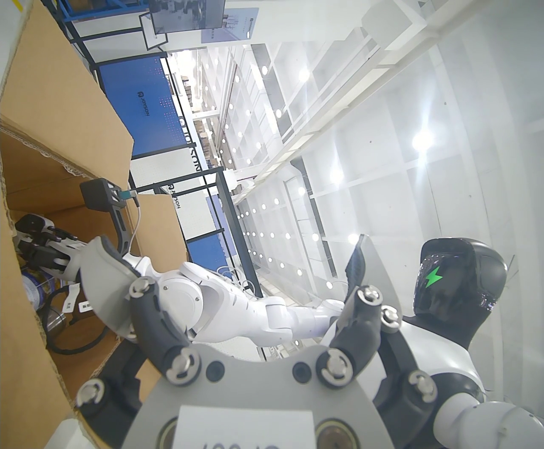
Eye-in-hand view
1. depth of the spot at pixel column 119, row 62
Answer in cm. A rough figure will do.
216 cm
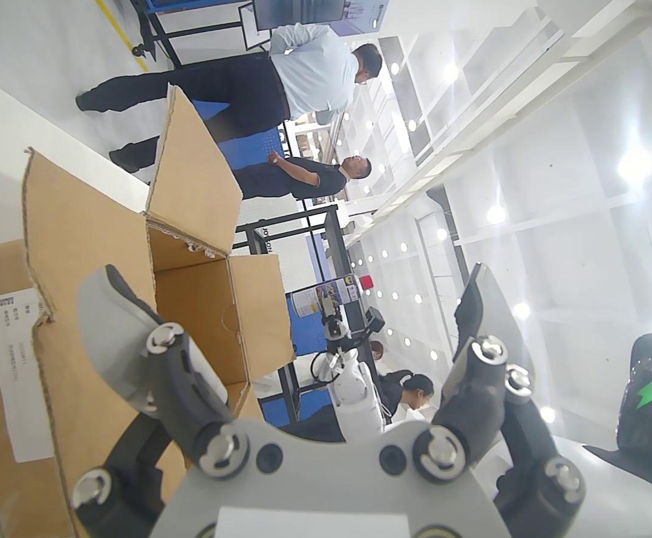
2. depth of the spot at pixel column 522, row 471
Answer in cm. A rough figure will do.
7 cm
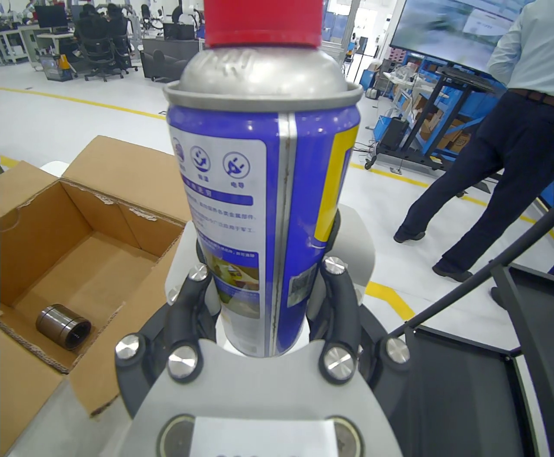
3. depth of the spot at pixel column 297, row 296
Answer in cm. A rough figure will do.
10 cm
